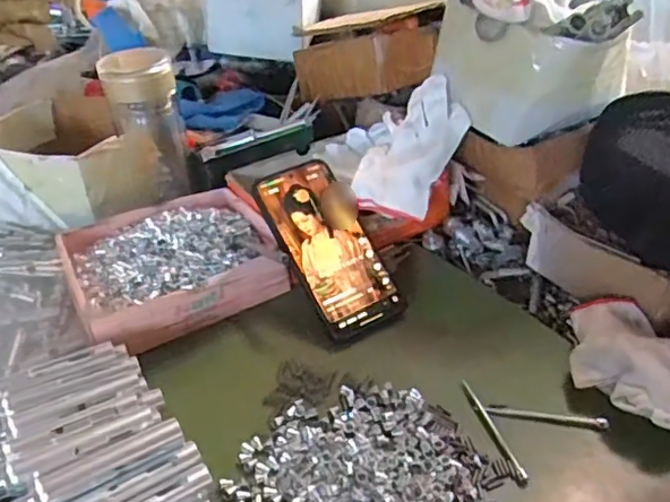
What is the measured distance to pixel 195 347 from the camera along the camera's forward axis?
0.515 m

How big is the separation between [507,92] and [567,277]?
16.7cm

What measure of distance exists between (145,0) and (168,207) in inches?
11.93

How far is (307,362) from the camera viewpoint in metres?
0.502

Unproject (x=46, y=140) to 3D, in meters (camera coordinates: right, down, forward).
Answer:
(-0.340, -0.130, 0.745)

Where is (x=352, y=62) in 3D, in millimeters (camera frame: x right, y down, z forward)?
(19, -206, 694)

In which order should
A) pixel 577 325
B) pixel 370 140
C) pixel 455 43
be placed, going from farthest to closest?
pixel 370 140, pixel 455 43, pixel 577 325

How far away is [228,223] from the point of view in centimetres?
59.8

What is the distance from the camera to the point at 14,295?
0.546 meters

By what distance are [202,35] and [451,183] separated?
1.282 feet

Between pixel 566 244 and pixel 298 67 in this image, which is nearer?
pixel 566 244

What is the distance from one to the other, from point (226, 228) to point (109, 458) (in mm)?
257

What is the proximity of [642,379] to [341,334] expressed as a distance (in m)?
0.220

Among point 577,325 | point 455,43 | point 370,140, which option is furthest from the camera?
point 370,140

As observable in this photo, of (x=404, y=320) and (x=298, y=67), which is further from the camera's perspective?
(x=298, y=67)

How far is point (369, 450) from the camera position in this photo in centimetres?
42.5

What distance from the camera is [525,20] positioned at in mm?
506

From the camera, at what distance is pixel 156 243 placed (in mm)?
561

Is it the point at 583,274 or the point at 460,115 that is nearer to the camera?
the point at 583,274

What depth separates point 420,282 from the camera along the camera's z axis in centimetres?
57.9

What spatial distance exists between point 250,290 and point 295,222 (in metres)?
0.071

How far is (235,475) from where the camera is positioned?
0.420 metres

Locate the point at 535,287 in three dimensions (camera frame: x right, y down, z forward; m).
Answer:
(0.180, 0.033, 0.569)
